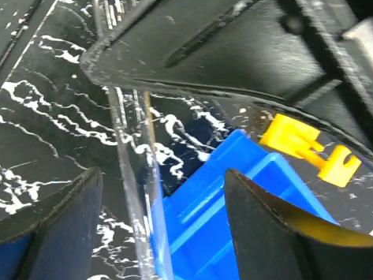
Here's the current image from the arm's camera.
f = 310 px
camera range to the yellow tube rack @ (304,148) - 45.3 cm
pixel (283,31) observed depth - 10.8 cm
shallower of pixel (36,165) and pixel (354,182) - Pixel (36,165)
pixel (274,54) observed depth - 11.1 cm
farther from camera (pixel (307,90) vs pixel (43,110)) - Pixel (43,110)
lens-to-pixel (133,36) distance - 11.6 cm
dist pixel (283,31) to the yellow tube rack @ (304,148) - 37.4 cm
